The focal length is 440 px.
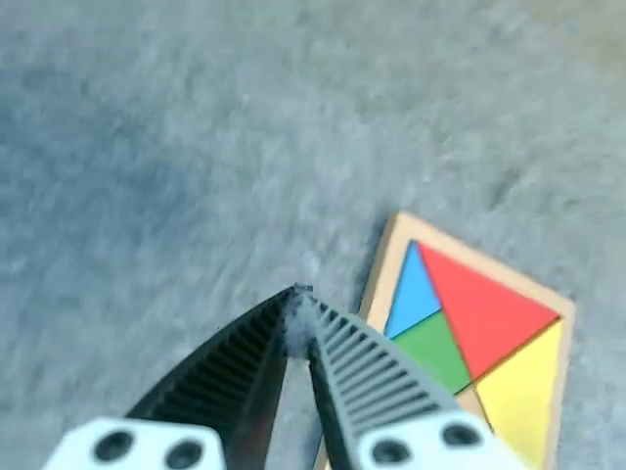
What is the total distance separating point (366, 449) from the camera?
0.230ft

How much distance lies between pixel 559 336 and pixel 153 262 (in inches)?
8.41

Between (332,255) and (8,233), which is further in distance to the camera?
(332,255)

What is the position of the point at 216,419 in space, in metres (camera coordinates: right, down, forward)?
(-0.018, 0.034, 0.083)

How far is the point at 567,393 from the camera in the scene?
24.6 cm

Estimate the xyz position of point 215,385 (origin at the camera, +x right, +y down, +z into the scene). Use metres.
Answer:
(-0.020, 0.031, 0.091)

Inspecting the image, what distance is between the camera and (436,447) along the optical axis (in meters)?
0.070

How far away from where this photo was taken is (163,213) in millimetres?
170

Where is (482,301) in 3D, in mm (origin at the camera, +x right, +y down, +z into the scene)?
(84, 32, 220)

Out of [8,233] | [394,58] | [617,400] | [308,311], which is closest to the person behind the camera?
[308,311]

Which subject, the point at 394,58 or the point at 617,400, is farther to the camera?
the point at 617,400

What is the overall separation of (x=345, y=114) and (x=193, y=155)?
0.080 m

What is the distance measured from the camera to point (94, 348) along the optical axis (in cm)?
15.0

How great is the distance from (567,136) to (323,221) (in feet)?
0.668

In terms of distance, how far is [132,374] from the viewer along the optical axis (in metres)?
0.153

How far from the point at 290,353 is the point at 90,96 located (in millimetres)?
125

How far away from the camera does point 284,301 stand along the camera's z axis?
11.7 cm

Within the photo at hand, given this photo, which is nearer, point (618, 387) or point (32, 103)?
point (32, 103)

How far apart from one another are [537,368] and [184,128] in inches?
8.07

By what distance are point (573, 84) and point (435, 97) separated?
13.7cm

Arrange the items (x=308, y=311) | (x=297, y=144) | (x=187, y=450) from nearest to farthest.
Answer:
(x=187, y=450), (x=308, y=311), (x=297, y=144)

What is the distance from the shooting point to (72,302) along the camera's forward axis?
0.492 ft

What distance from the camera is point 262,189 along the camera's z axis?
0.190 m
